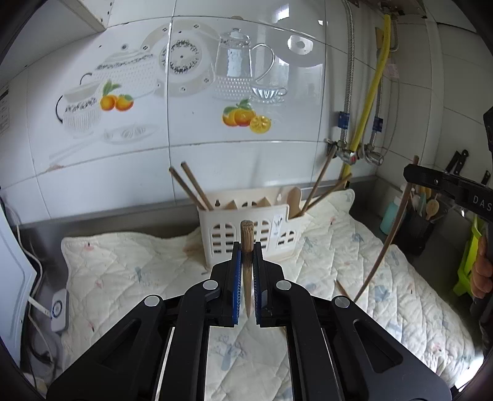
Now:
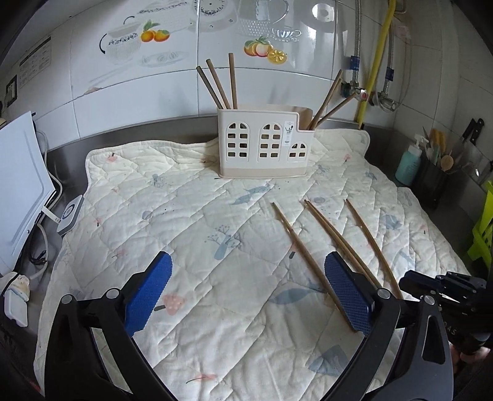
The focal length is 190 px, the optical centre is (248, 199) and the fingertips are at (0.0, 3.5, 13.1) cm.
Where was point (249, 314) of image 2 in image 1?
out of view
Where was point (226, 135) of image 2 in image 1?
[210, 235]
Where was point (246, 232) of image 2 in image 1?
[245, 340]
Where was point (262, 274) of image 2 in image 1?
[267, 378]
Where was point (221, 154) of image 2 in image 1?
[205, 251]
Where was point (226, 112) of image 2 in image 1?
[209, 214]
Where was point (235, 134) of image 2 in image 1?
[220, 234]
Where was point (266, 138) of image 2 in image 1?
[254, 234]
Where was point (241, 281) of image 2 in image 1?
[250, 387]
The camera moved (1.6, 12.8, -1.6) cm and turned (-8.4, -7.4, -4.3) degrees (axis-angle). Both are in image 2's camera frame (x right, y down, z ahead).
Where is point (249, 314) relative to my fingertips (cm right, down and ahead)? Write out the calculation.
In image 1: out of view, so can't triangulate
Depth by eye ≈ 17.7 cm
Right of the camera ≈ 0.1 cm
Down from the camera ≈ 12.3 cm
From the fingertips = (right, down, depth) - fingertips = (0.1, 12.3, 17.7) - (0.0, 3.5, 13.1) = (0.1, 8.8, 4.6) cm
Between the fingers? no
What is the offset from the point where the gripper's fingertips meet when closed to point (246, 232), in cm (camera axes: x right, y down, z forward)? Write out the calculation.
In image 1: (245, 340)
Lens distortion: too large to triangulate
Depth by eye ≈ 27.4 cm
Right of the camera = (x - centre x) · depth / focal length = (246 - 248) · 27.4 / 190 = -0.3 cm
Down from the camera = (y - centre y) · depth / focal length = (232 - 199) · 27.4 / 190 = 4.8 cm
From the fingertips = (right, down, depth) - fingertips = (-0.3, 4.8, 27.4) - (0.0, 3.5, 13.1) = (-0.3, 1.3, 14.3) cm
Between the fingers? no
